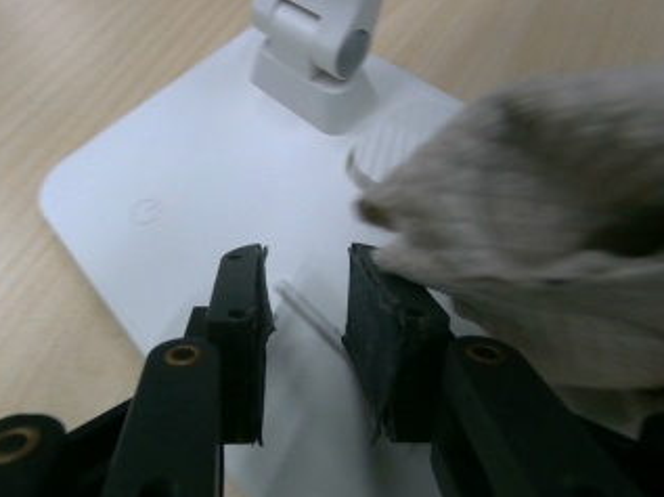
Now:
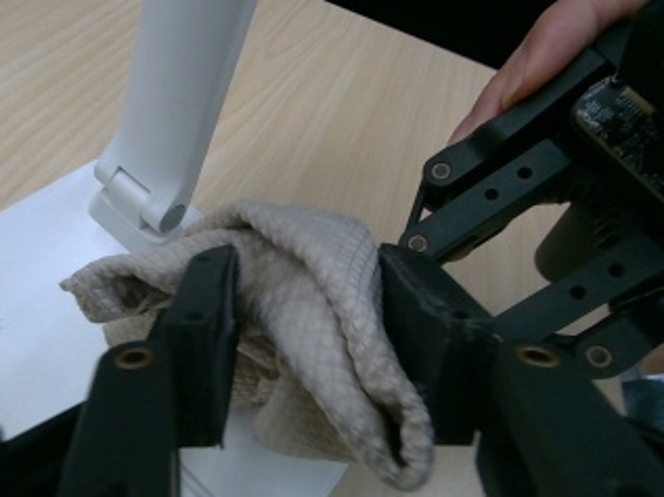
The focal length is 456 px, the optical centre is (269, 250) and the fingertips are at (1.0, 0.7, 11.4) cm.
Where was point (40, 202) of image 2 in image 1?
[200, 76]
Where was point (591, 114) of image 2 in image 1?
out of view
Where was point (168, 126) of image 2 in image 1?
out of view
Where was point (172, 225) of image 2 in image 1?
[354, 63]
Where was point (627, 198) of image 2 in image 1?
out of view
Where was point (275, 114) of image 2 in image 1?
out of view
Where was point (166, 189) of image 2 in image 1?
[341, 7]
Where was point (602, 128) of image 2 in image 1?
out of view
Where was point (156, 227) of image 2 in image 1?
[331, 70]
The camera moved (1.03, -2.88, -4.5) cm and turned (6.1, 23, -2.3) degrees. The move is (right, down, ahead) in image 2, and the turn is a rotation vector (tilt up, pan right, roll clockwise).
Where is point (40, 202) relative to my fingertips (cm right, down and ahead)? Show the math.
Match in image 1: (200, 76)
Lens distortion: small
Corrected for the turn = (200, 76) rotated by (-6.1, -23, 2.3) degrees = (3, 101)
Parallax in y = 101 − 202 = -101 px
Pixels from centre = 101 − 250 = -149 px
Depth = (focal length × move down − pixels from centre × move ahead) / parallax = (456 × (-2.88) − (-149) × (-4.5)) / (-101) = (-1313.28 − 670.5) / (-101) = -1983.78 / (-101) = 19.6 cm
Right of the camera = (x − centre x) × depth / focal length = (40 − 269) × 19.6 / 456 = -9.8 cm
Down from the camera = (y − centre y) × depth / focal length = (202 − 250) × 19.6 / 456 = -2.1 cm
From the fingertips = (right, down, depth) − fingertips = (-9.8, -2.1, 19.6) − (1.0, 0.7, 11.4) = (-10.8, -2.8, 8.2) cm
Between the fingers? no
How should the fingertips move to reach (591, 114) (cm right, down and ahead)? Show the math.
Match in image 1: out of view, so can't triangulate
Depth by eye ≈ 12.1 cm
Right of the camera ≈ 8.7 cm
Down from the camera ≈ -3.7 cm
From the fingertips = (right, down, depth) − fingertips = (8.7, -3.7, 12.1) − (1.0, 0.7, 11.4) = (7.7, -4.4, 0.7) cm
Between the fingers? no
